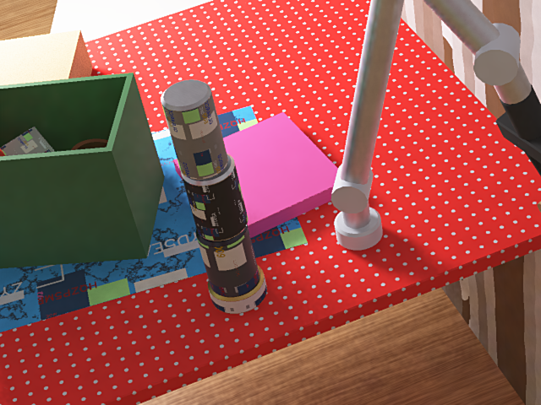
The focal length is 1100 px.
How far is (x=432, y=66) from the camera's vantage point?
2009 millimetres

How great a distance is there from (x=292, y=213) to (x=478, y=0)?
456 millimetres

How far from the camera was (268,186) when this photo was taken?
1784 mm

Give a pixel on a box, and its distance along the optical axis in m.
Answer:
(278,172), 1.805 m

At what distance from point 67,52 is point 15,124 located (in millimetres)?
304

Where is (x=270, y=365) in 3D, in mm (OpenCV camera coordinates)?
(1, 363, 2438)

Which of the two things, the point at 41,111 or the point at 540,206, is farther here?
the point at 41,111

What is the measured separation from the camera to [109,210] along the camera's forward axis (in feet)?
5.503

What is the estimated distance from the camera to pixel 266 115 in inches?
77.88

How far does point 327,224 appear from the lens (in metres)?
1.732

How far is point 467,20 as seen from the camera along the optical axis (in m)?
1.348

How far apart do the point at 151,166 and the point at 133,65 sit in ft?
1.410

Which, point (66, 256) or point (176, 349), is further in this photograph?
point (66, 256)

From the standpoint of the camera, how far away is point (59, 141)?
1840mm

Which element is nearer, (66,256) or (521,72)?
(521,72)

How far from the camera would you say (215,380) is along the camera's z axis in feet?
7.977

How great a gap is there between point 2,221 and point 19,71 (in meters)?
0.449

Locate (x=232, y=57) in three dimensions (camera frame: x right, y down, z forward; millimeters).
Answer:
(-75, -282, 2139)
